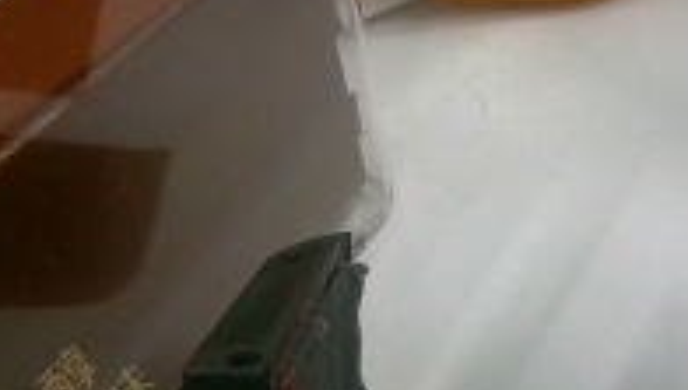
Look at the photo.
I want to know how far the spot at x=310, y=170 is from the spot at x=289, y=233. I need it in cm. Looks like 1.1 centimetres.
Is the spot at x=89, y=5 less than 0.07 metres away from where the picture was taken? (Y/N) N
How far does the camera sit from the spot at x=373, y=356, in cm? Maybe 12.9 centimetres.
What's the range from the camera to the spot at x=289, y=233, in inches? It's about 5.0 inches away.
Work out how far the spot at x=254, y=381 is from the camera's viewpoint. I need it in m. Close to 0.064 metres.
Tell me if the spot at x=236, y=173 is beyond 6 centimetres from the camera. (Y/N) Y
